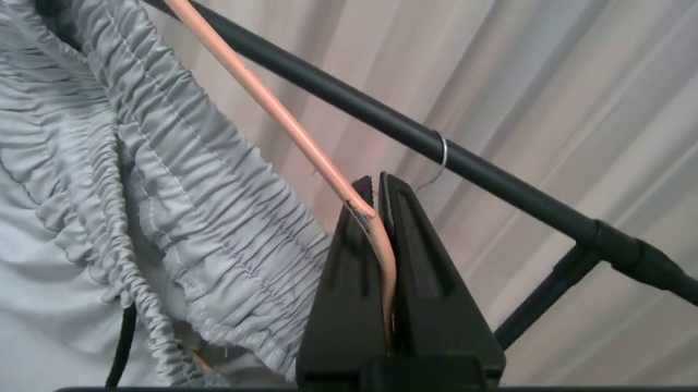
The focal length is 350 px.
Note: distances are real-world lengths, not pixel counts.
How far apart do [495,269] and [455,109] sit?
0.517 metres

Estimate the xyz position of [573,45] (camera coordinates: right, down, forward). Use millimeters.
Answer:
(547, -369, 837)

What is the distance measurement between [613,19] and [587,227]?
0.763 m

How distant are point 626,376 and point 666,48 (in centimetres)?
98.1

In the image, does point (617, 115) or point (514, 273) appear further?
point (514, 273)

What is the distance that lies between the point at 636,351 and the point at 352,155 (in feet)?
3.484

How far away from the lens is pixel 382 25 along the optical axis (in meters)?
0.940

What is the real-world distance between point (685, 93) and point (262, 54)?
1.001m

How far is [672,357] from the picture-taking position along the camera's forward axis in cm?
106.1

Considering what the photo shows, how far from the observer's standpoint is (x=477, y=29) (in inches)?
34.39

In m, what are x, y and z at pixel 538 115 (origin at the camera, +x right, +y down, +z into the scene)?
(0.503, -0.216, 0.915)

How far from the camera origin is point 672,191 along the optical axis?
34.83 inches

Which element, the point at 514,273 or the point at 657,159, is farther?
the point at 514,273

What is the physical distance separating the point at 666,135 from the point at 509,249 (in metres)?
0.476

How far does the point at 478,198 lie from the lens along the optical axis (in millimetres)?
1027

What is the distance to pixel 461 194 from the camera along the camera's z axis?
103.4 cm

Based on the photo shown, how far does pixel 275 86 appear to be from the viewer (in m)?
1.038

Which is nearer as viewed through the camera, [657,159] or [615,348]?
[657,159]

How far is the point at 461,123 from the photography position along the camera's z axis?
3.189ft

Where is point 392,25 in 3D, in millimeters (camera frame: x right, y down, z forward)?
(124, -460, 934)

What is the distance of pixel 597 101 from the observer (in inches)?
34.24
